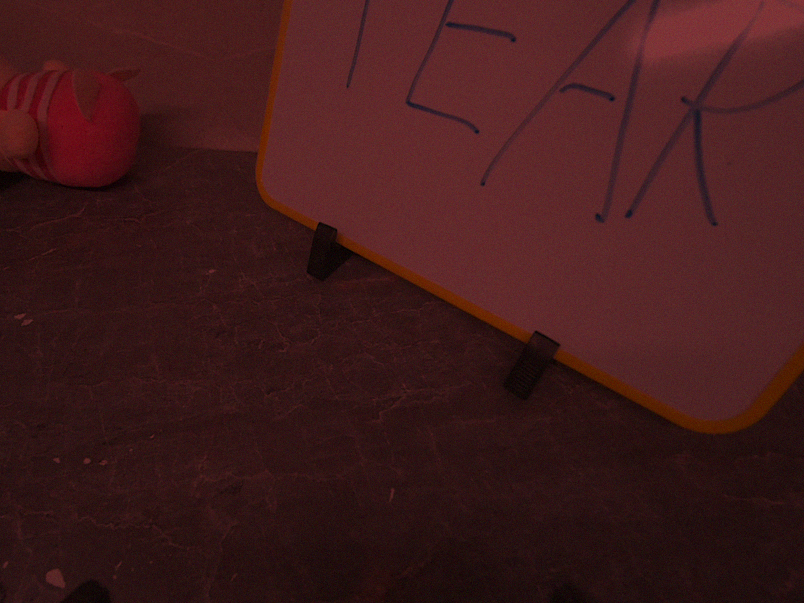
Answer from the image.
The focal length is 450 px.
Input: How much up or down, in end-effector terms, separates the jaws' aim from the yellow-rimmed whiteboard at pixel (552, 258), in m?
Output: 0.028 m up.
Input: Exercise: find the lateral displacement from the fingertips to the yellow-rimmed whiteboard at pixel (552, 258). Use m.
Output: 0.100 m to the right.
